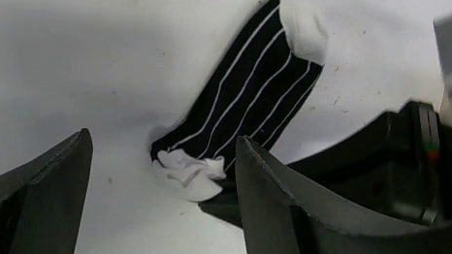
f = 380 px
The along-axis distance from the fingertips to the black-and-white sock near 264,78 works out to 8.9 cm.
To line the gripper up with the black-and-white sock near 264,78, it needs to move 6.2 cm to the right.
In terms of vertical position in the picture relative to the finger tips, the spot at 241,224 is further down.
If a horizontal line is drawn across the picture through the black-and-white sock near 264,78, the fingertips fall below it.
